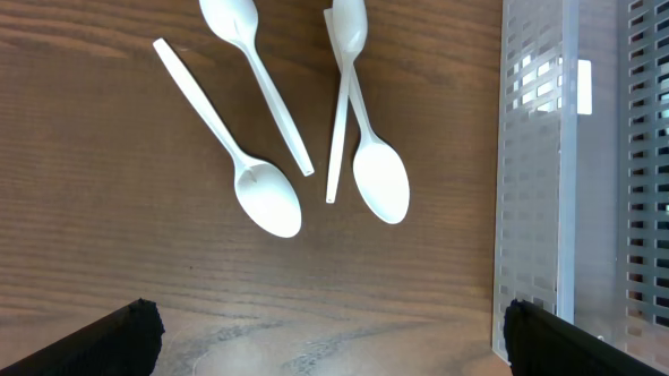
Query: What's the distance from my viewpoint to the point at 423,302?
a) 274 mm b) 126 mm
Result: a)
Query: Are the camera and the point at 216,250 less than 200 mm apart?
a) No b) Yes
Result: a)
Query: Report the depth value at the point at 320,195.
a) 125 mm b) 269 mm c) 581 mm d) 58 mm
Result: b)
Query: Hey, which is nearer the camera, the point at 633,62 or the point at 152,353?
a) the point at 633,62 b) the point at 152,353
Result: b)
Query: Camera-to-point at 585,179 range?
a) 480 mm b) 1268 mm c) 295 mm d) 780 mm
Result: c)
